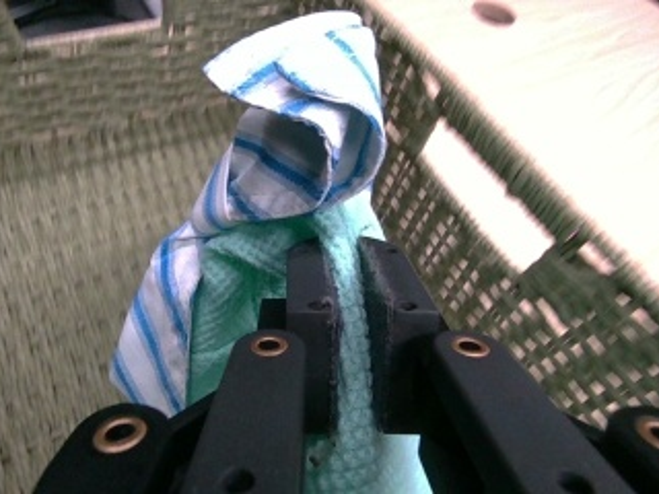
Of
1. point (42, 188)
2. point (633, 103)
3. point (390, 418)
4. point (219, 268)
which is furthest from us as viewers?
point (633, 103)

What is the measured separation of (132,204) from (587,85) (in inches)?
17.28

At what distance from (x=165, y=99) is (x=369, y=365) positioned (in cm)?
28.4

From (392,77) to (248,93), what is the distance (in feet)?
0.53

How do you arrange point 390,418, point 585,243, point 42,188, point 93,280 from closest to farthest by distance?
point 390,418, point 585,243, point 93,280, point 42,188

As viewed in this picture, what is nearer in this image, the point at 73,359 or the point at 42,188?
the point at 73,359

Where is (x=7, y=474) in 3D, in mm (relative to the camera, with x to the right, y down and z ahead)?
(-141, 100, 186)

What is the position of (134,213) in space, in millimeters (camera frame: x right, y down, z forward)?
(-121, -21, 271)

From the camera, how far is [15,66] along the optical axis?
24.4 centimetres

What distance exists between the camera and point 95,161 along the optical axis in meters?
0.29

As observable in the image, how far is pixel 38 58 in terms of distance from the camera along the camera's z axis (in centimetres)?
24.7

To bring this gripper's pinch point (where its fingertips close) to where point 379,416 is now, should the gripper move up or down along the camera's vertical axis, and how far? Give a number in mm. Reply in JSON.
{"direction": "down", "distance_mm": 24}

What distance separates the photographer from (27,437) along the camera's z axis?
0.20 meters

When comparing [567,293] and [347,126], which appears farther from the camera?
[567,293]

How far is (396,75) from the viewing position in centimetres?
23.3

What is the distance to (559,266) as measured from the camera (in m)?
0.19

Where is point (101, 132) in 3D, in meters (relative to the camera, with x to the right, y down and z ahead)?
(-0.158, -0.079, 0.300)

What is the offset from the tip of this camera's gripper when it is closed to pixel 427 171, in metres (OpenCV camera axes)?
(0.050, -0.049, 0.134)

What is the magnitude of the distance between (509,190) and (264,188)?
127mm

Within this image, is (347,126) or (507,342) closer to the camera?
(347,126)

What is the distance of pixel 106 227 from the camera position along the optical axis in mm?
262

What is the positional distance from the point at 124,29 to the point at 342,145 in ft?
0.77

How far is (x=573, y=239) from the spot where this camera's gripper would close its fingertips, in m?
0.11

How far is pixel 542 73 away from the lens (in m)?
0.45

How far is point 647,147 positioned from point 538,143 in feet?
0.36

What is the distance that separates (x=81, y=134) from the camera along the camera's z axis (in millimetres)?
295

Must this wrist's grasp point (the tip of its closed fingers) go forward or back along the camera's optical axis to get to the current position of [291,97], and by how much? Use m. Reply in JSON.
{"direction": "back", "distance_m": 0.018}
